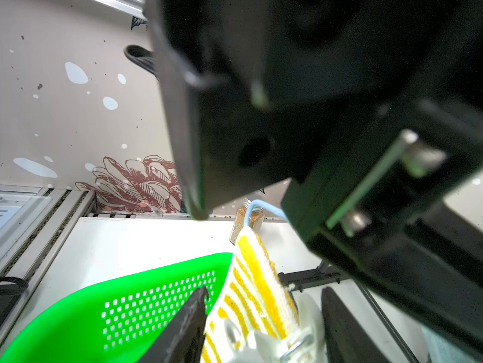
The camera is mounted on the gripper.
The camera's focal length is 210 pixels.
Relative to the jaws, the side-to-side position of the green basket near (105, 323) is eighteen centimetres to the left.
The green basket lies ahead of the gripper tips, along the gripper axis, by eight centimetres.
According to the wrist camera, the green basket sits relative to the claw's center line at sixteen centimetres down.
